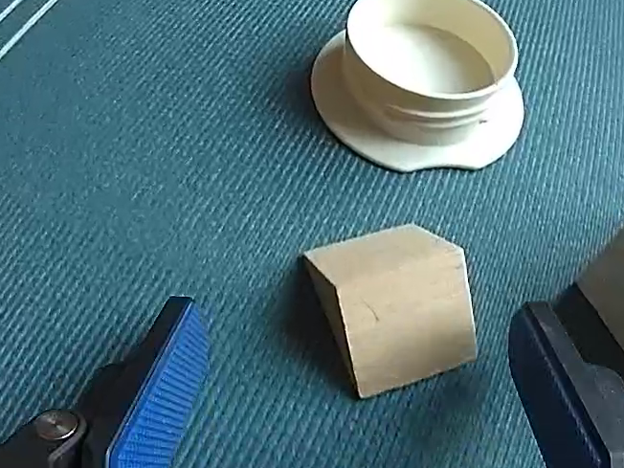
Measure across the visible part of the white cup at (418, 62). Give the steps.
Physical span ≈ 4.8 cm
Opposite edges: (345, 58), (514, 68)
Span in pixels = √((514 - 345)² + (68 - 58)²) = 169 px
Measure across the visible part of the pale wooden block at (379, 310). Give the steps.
Physical span ≈ 3.1 cm
Opposite edges: (332, 326), (467, 281)
Span in pixels = √((467 - 332)² + (326 - 281)²) = 142 px
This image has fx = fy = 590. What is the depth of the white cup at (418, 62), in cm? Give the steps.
Distance from the camera = focal length × physical span / span in pixels = 590 × 4.8 / 169 = 16.8 cm
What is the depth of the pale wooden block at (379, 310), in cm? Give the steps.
Distance from the camera = focal length × physical span / span in pixels = 590 × 3.1 / 142 = 12.9 cm
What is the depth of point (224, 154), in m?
0.156
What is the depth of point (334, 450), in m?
0.113
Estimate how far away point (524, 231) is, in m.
0.153
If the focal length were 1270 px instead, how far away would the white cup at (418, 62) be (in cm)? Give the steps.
Distance from the camera = focal length × physical span / span in pixels = 1270 × 4.8 / 169 = 36.1 cm
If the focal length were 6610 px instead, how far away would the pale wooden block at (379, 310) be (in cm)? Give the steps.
Distance from the camera = focal length × physical span / span in pixels = 6610 × 3.1 / 142 = 144.3 cm
